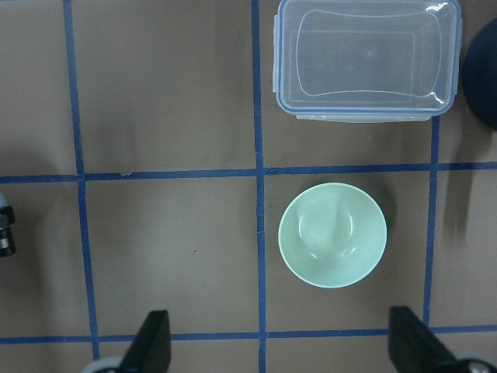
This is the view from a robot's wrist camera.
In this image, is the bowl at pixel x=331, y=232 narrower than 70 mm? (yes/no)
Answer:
No.
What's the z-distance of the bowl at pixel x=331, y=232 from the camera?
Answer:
Around 0.500 m.
